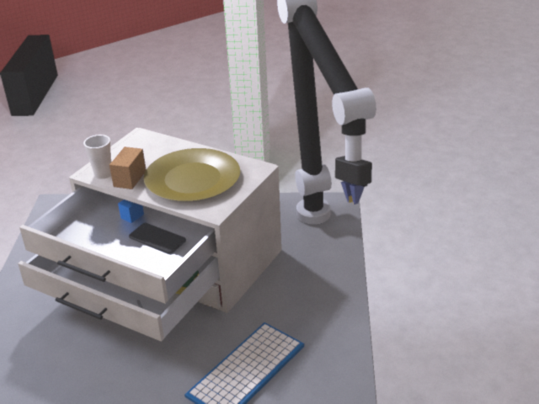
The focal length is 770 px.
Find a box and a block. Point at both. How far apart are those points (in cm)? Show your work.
Box: pixel (128, 167), depth: about 200.0 cm
Block: pixel (130, 210), depth: about 204.8 cm
Gap across the image: about 11.2 cm
Depth gap = 204.8 - 200.0 = 4.8 cm
Distance = sqrt(gap across the image^2 + depth gap^2) = sqrt(11.2^2 + 4.8^2) = 12.2 cm
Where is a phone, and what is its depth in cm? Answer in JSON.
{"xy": [157, 238], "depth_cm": 199.6}
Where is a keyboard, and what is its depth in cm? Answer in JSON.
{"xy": [246, 368], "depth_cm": 187.8}
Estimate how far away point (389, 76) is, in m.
5.02
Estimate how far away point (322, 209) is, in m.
2.37
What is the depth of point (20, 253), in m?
2.31
